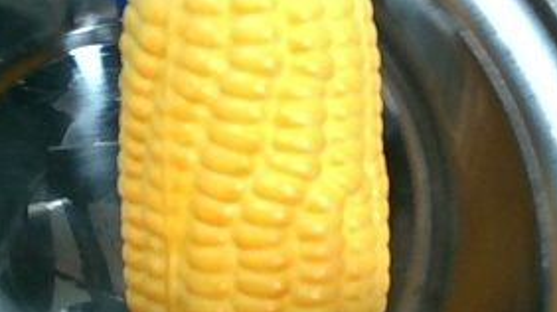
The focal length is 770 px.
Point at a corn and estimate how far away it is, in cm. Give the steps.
Position in the image: (253, 170)
Opposite edges: (121, 130), (379, 120)
Apparent size = √((379 - 121)² + (130 - 120)²) = 258 px
Real size ≈ 4.1 cm
Distance from the camera = focal length × real size / apparent size = 770 × 4.1 / 258 = 12.2 cm
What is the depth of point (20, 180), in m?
0.24
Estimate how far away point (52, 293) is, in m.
0.24
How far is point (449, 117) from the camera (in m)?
0.23
